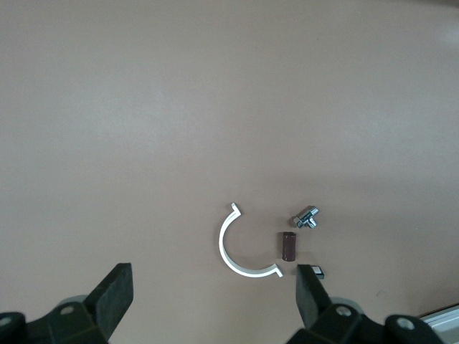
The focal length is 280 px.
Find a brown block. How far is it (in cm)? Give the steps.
Location: (288, 246)
Edge pixels: (288, 261), (289, 231)
Size in pixels = sqrt((289 - 288)^2 + (261 - 231)^2) = 30 px
True size: about 6.6 cm
Depth = focal length * true size / size in pixels = 280 * 6.6 / 30 = 61.6 cm
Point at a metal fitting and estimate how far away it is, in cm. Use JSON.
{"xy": [307, 216], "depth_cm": 61.8}
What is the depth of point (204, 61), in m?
0.599
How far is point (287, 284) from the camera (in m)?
0.655
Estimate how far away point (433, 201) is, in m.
0.637
